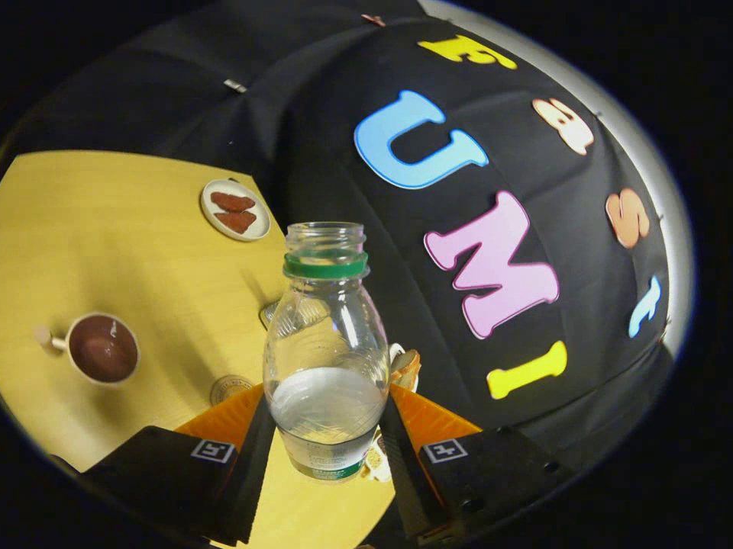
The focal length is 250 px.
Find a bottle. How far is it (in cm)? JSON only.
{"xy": [326, 351], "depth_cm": 9.5}
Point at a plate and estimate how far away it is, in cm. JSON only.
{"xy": [221, 185], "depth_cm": 59.7}
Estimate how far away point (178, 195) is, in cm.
48.5
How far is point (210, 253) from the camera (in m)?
0.491
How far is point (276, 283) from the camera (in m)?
0.603
